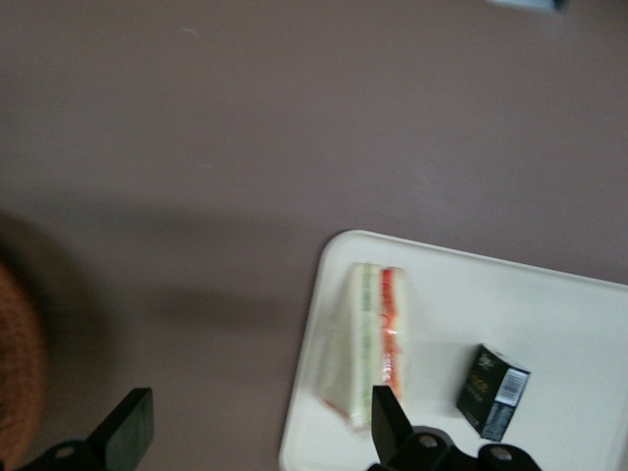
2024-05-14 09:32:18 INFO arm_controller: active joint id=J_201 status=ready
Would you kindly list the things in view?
A white tray, a sandwich-like item, a small dark box, a round brown object, gripper fingers and part of an object at the top edge
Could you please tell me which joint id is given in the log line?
The joint id in the log line is J_201.
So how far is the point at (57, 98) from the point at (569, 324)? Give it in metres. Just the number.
0.542
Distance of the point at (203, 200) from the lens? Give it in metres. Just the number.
0.355
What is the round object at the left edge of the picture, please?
Something round and reddish-brown, possibly a basket
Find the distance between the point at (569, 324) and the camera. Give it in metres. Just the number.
0.393
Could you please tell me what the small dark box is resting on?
The small dark box is resting on the white tray.
